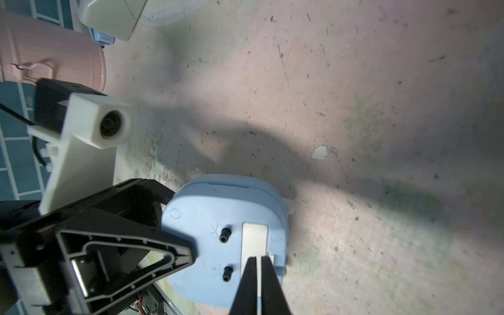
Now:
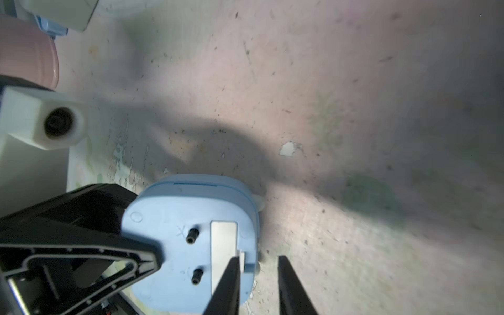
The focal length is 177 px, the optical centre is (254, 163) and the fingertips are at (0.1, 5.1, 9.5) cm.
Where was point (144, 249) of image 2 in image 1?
[181, 244]
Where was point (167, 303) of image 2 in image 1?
[198, 295]
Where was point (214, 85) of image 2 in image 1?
[246, 88]
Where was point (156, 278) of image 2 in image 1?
[190, 271]
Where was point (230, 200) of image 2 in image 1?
[261, 203]
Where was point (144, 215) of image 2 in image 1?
[182, 212]
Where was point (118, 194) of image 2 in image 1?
[157, 190]
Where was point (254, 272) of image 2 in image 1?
[282, 275]
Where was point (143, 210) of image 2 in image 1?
[181, 207]
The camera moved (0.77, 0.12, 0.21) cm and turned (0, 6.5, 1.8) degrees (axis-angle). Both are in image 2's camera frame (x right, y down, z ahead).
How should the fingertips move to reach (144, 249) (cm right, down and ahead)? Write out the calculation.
Same point in image 1: (181, 244)
Lens distortion: small
Corrected for the turn = (181, 244) rotated by (0, -6.5, -1.8) degrees = (159, 251)
Shift in x = 159 - 144 = 15 px
Pixels from centre = 159 - 254 = -95 px
Depth = (focal length × move right - pixels from centre × move ahead) / shift = (177 × 0.77 - (-95) × 0.21) / 15 = (136.29 - (-19.95)) / 15 = 156.24 / 15 = 10.4 cm
Right of the camera ≈ -6.4 cm
Down from the camera ≈ 4.7 cm
From the fingertips = (right, down, depth) - fingertips = (-6.4, 4.7, 10.4) - (0.1, 5.1, 9.5) = (-6.5, -0.4, 0.9) cm
Between the fingers? no
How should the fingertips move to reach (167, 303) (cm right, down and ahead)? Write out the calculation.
Same point in image 1: (198, 295)
Lens distortion: small
Corrected for the turn = (198, 295) rotated by (0, -6.5, -1.8) degrees = (179, 303)
Shift in x = 179 - 167 = 12 px
Pixels from centre = 179 - 254 = -75 px
Depth = (focal length × move right - pixels from centre × move ahead) / shift = (177 × 0.77 - (-75) × 0.21) / 12 = (136.29 - (-15.75)) / 12 = 152.04 / 12 = 12.7 cm
Right of the camera ≈ -6.3 cm
Down from the camera ≈ 9.4 cm
From the fingertips = (right, down, depth) - fingertips = (-6.3, 9.4, 12.7) - (0.1, 5.1, 9.5) = (-6.4, 4.3, 3.2) cm
Between the fingers? no
